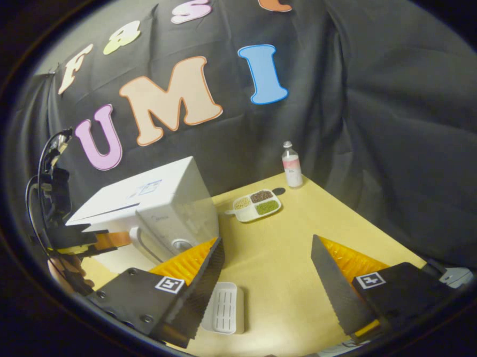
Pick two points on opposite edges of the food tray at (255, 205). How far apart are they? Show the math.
Physical size ≈ 17.1 cm
Opposite edges: (231, 214), (278, 197)
Size in pixels = sqrt((278 - 231)^2 + (214 - 197)^2) = 50 px
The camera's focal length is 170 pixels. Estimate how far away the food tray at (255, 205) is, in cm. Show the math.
Distance from the camera = focal length * physical size / size in pixels = 170 * 17.1 / 50 = 58.1 cm
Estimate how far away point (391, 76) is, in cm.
42.2
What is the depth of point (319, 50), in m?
0.564
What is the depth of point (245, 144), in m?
0.668
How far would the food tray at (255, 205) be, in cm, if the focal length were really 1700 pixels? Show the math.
Distance from the camera = focal length * physical size / size in pixels = 1700 * 17.1 / 50 = 581.4 cm
